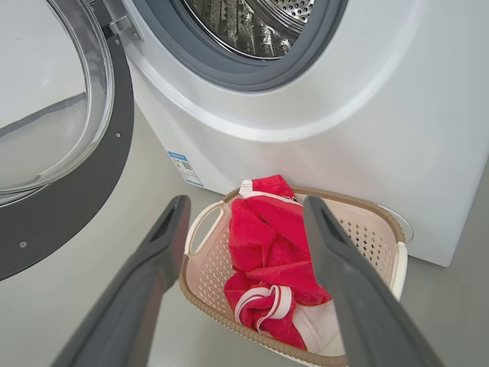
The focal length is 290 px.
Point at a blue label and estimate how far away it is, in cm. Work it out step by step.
Pixel: (183, 169)
Endpoints: (175, 152), (196, 185)
Apparent size = sqrt((196 - 175)^2 + (185 - 152)^2) = 39 px
True size ≈ 10.7 cm
Distance from the camera = focal length * true size / apparent size = 290 * 10.7 / 39 = 79.6 cm
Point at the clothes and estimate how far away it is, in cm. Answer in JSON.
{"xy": [266, 239], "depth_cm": 44.3}
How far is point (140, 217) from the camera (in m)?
0.79
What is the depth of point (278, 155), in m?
0.48
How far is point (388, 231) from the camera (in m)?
0.38
